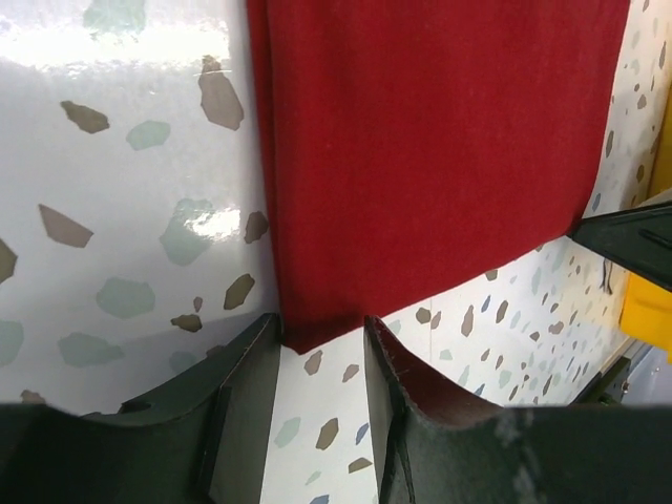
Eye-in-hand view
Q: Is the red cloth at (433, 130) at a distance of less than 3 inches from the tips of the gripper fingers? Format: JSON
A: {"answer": false}
